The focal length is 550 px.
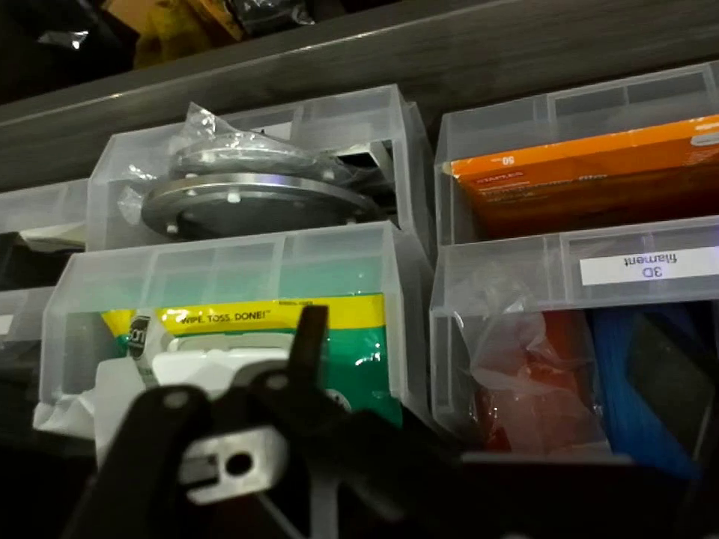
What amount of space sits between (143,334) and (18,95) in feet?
1.593

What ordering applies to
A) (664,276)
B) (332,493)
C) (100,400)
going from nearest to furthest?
(332,493) → (664,276) → (100,400)

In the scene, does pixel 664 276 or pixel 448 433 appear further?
pixel 448 433

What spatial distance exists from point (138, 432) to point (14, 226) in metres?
0.574

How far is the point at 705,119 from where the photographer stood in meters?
0.326

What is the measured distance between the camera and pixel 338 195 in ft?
1.359

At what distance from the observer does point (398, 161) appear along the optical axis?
38.8 cm

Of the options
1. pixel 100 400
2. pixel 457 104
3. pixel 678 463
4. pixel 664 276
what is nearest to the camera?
pixel 664 276

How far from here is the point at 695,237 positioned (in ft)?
1.047

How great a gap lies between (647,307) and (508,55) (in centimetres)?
20.2

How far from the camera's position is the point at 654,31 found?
0.356 meters

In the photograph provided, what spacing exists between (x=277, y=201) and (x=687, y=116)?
290 mm

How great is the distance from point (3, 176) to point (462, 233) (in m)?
0.486

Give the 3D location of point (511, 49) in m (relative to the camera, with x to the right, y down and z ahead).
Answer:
(0.106, -0.152, 0.377)

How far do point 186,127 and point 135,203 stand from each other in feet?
0.360

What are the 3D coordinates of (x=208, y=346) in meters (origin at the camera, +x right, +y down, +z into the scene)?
(-0.105, 0.053, 0.386)

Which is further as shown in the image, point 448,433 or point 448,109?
point 448,109

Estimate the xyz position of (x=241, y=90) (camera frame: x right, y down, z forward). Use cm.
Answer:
(-9.4, -14.3, 44.3)

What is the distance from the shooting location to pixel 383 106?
0.402 metres

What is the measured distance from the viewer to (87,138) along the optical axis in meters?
0.521

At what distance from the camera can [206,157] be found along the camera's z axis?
387mm

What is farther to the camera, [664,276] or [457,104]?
[457,104]

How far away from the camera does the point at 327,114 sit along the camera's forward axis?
1.366 ft
